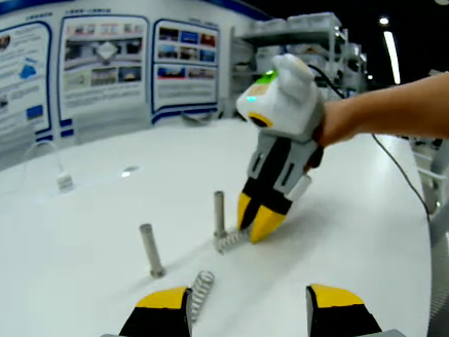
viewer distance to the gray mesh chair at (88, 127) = 0.80m
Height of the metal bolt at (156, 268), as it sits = 0.06m
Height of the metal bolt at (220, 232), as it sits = 0.06m
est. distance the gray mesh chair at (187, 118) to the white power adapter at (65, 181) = 0.79m
